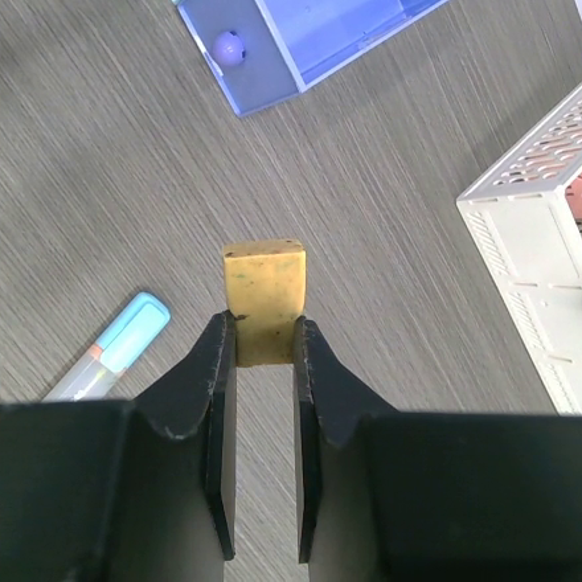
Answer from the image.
Between the small orange-yellow block and the small round knob, the one that comes first in depth is the small orange-yellow block.
The real width of the small round knob is roughly 2 centimetres.
The Euclidean distance from the small orange-yellow block at [265, 289] to the purple-blue bin at [343, 1] measures 29 centimetres.
The estimated depth of the purple-blue bin from the camera is 36 centimetres.
